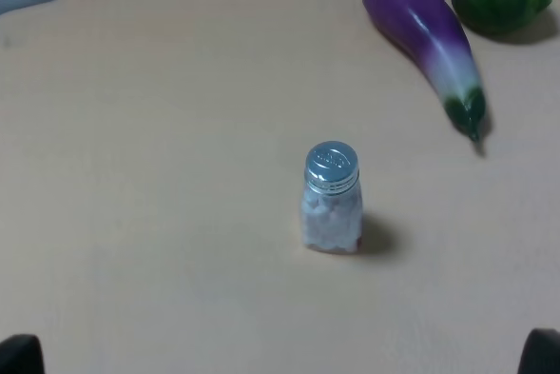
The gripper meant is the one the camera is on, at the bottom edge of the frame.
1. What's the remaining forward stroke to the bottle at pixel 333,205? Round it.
Around 0.22 metres forward.
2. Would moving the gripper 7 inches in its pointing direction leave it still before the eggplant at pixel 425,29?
Yes.
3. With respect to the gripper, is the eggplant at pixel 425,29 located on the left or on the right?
Looks like right.
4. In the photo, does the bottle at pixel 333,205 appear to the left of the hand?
No.
